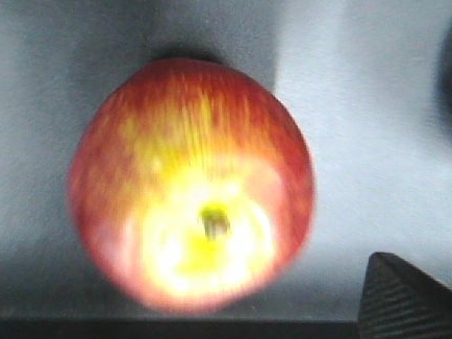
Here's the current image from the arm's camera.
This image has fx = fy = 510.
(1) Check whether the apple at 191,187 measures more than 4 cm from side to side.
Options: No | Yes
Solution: Yes
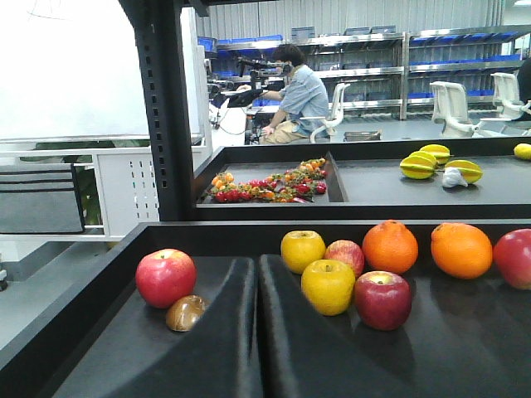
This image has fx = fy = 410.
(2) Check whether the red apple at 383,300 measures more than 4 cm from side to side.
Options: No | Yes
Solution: Yes
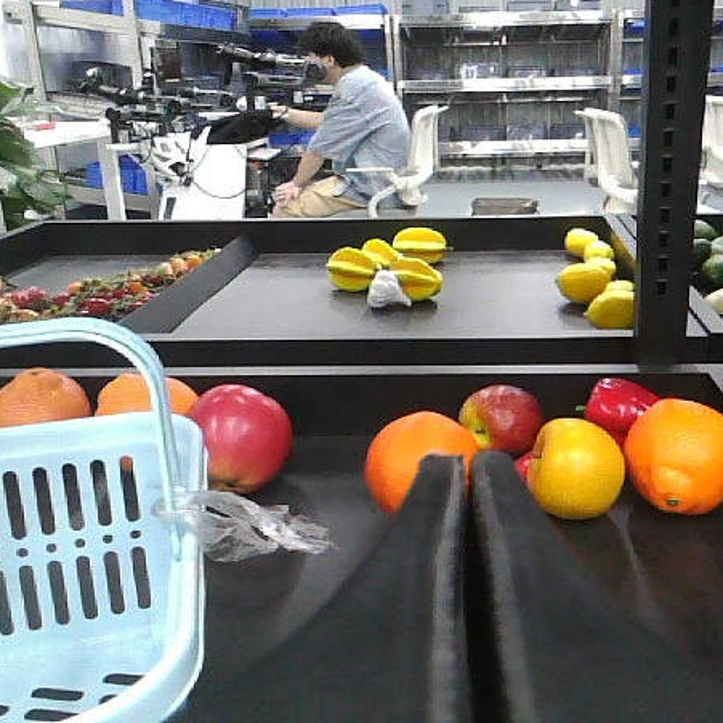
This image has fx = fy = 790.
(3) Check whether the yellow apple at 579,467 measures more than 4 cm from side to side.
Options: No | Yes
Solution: Yes
